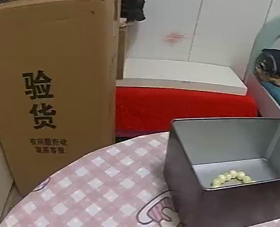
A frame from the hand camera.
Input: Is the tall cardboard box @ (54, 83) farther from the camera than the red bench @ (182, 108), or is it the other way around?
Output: The red bench
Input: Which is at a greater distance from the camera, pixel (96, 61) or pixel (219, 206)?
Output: Pixel (96, 61)
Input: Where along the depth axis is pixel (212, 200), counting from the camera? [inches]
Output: 7.1 inches
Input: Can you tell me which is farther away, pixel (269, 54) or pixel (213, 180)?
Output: Pixel (269, 54)
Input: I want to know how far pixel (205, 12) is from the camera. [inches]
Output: 54.0 inches
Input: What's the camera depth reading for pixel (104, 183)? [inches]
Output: 10.4 inches
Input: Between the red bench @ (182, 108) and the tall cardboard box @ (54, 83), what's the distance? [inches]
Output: 27.3 inches
